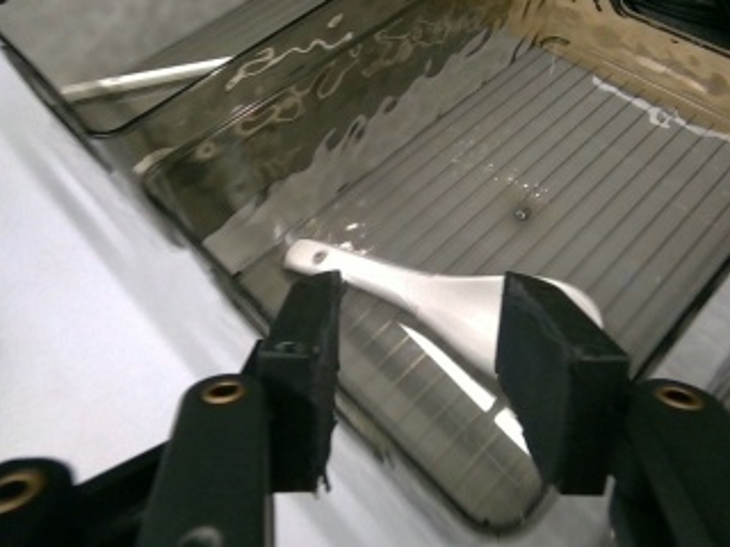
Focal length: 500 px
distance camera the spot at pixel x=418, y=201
24.5 cm.
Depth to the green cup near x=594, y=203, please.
Can't see any green cup.
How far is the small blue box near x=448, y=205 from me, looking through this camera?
Small blue box not found.
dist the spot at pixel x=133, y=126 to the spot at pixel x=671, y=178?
24.1 cm.
